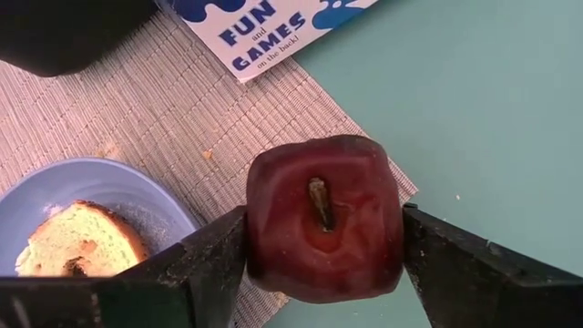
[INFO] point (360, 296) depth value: 9 centimeters
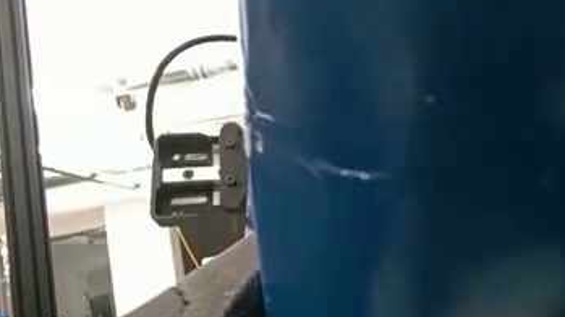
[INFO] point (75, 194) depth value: 477 centimeters
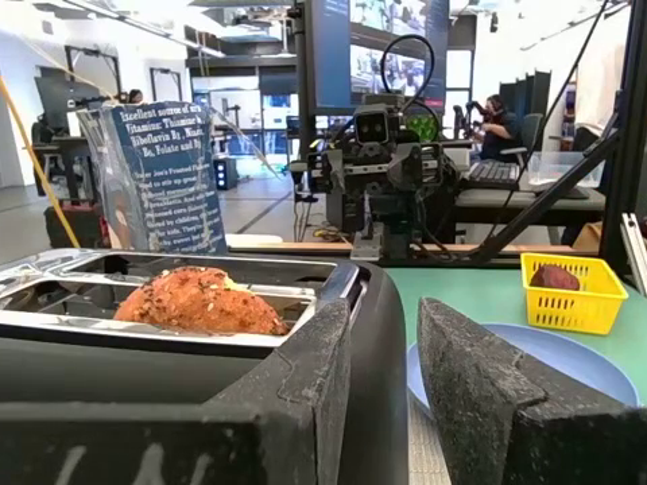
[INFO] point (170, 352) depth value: 15 centimeters
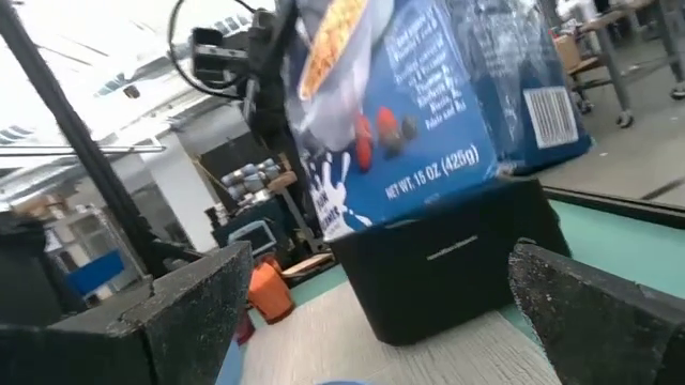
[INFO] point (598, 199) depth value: 48 centimeters
